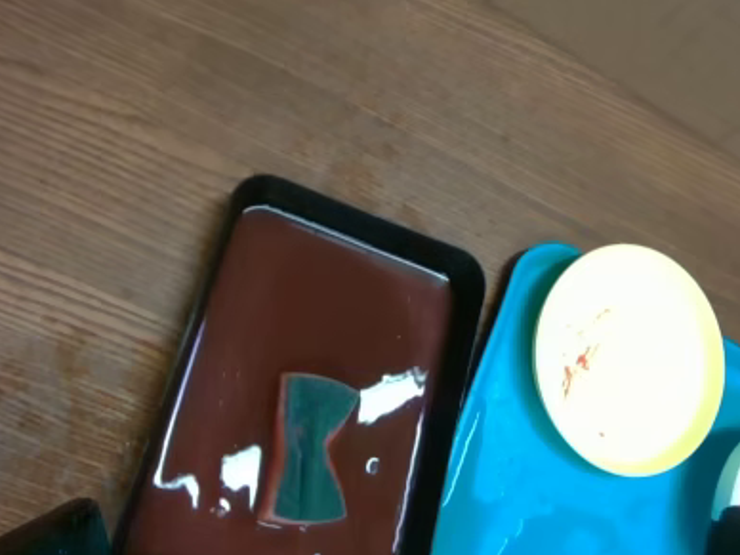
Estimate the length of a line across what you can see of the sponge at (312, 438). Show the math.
Real size ≈ 9.7 cm
Edge pixels: (300, 524), (321, 376)
Size in the image = √((321 - 300)² + (524 - 376)²) = 149 px
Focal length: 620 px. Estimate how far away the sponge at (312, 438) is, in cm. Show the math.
Depth = focal length · real size / size in the image = 620 · 9.7 / 149 = 40.4 cm
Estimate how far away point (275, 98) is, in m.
0.459
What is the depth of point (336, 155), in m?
0.469
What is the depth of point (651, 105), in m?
0.613
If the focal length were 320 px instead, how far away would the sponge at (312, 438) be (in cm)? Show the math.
Depth = focal length · real size / size in the image = 320 · 9.7 / 149 = 20.8 cm
